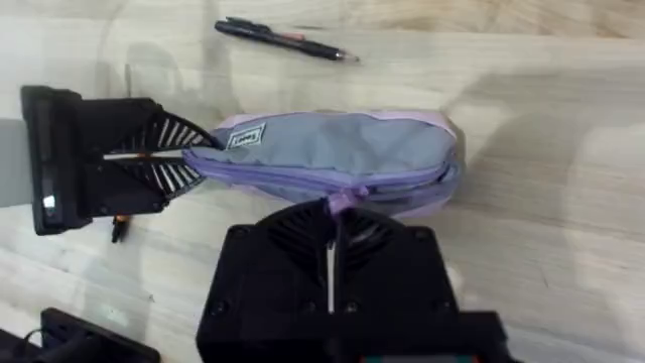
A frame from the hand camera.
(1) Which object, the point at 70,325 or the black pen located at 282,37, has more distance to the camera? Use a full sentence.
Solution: As for the point at 70,325 and the black pen located at 282,37, the farther away is the point at 70,325.
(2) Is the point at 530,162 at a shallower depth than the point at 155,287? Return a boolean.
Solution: true
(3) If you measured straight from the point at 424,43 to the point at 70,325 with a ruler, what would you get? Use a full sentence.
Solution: Between the point at 424,43 and the point at 70,325, the distance is 21.6 inches.
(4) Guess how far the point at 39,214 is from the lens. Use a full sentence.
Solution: By my estimate, the point at 39,214 is 9.8 inches from the camera.
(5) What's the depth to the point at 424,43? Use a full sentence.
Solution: The camera sees the point at 424,43 at a depth of 11.7 inches.
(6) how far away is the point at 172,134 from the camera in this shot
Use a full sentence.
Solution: The point at 172,134 sits 11.6 inches from the camera.
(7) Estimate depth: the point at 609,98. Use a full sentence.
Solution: The point at 609,98 is at a depth of 10.2 inches.
